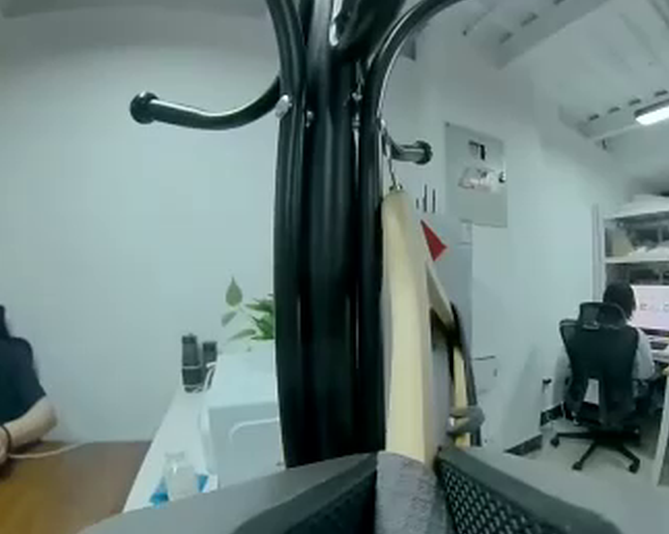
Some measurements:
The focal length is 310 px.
What depth does the camera see point (357, 94) at? Tell me briefly.
Answer: About 0.15 m from the camera.
I'm checking: point (359, 375) further than 0.07 m from the camera?
Answer: Yes.
Which of these is closer to the viewer: point (286, 278) or point (651, 129)? Tell me briefly.
Answer: Point (286, 278), I think.
